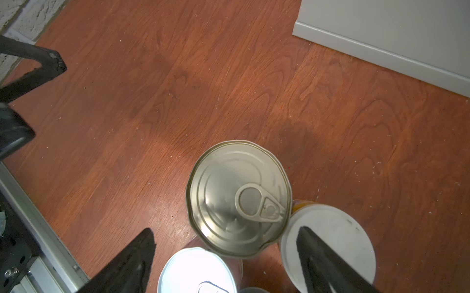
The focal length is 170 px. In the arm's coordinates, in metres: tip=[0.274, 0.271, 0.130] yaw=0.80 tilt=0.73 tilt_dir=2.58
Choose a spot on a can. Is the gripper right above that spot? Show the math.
Can: at (239, 190)
Where the gripper would land: (228, 229)
Error right in the image ≈ 0.007 m
Error up in the image ≈ 0.024 m
Image right, in the arm's axes = (cos(yaw), sin(yaw)) = (cos(0.80), sin(0.80)) = (0.697, 0.717)
Image up, in the arm's axes = (-sin(yaw), cos(yaw)) = (-0.717, 0.697)
Move = error right * image right + error up * image up = 0.007 * (0.697, 0.717) + 0.024 * (-0.717, 0.697) = (-0.012, 0.022) m
New position = tip + move = (0.274, 0.271) + (-0.012, 0.022) = (0.262, 0.293) m
Length of the move = sqrt((-0.012)^2 + 0.022^2) = 0.025 m
Lined up (within 0.02 m)? 0.025 >= 0.02, so no
